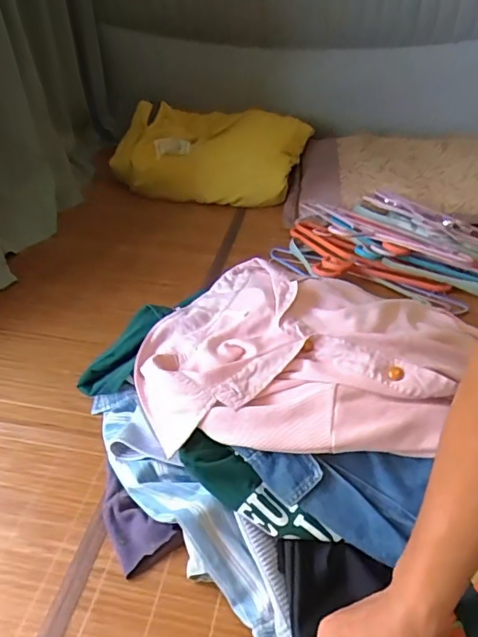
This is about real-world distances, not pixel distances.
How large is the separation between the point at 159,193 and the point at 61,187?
0.255m

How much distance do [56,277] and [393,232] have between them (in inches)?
28.73

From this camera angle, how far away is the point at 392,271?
102.5 centimetres

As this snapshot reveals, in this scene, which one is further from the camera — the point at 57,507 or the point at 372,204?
the point at 372,204

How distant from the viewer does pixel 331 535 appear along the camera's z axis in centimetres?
55.1

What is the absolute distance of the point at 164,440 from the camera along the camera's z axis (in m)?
0.583

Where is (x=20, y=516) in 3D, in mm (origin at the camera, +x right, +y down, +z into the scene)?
(-288, 261, 654)

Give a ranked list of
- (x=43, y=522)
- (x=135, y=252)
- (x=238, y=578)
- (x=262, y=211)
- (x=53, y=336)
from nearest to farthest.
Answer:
(x=238, y=578), (x=43, y=522), (x=53, y=336), (x=135, y=252), (x=262, y=211)

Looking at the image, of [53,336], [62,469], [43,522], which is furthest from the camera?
[53,336]

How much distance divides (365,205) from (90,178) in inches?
29.85

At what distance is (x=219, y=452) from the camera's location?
0.576 metres

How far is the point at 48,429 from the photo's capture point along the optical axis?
0.769 metres

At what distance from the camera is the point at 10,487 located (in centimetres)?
68.8

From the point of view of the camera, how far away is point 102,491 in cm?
68.0

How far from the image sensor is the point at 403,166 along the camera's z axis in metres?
1.367

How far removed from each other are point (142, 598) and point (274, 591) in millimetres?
154

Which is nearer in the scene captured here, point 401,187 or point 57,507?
point 57,507

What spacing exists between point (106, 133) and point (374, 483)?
152.0 centimetres

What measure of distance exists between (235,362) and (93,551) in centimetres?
29.1

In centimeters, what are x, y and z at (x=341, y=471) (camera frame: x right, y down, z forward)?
(11.2, 16.9, 54.7)

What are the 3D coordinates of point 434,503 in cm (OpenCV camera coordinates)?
(15.4, 14.6, 39.2)

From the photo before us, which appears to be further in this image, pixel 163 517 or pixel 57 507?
pixel 57 507

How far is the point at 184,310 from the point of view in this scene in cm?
71.4
